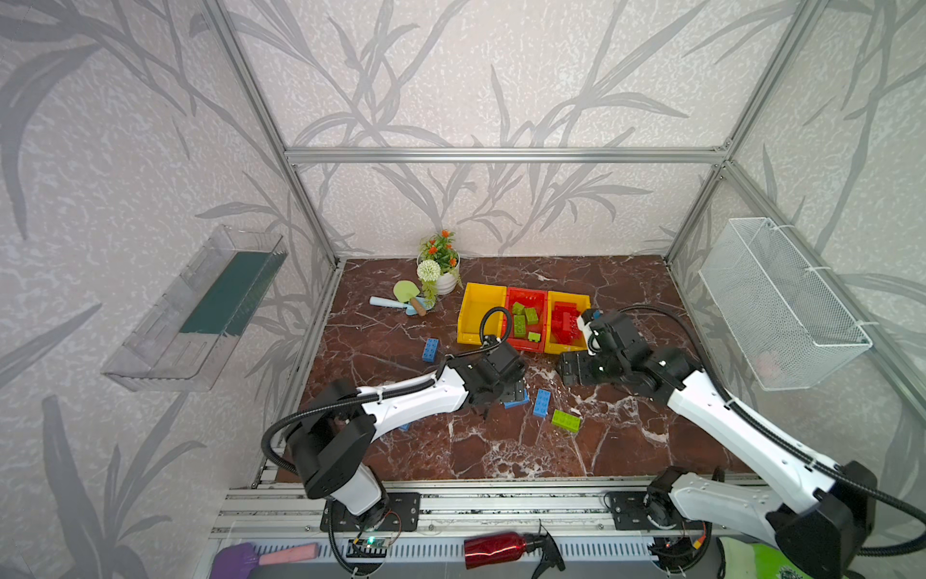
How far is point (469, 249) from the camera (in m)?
1.240
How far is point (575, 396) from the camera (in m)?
0.921
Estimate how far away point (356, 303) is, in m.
1.115
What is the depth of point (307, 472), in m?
0.436
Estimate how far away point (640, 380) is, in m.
0.533
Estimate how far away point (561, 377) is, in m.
0.722
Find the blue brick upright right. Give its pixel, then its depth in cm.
(540, 409), 88.1 cm
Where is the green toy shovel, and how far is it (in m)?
(405, 292), 1.135 m
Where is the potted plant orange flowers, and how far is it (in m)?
(438, 266), 1.008 m
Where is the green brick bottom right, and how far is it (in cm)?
(562, 419), 86.6 cm
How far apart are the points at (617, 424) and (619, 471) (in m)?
0.107
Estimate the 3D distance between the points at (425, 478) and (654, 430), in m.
0.556
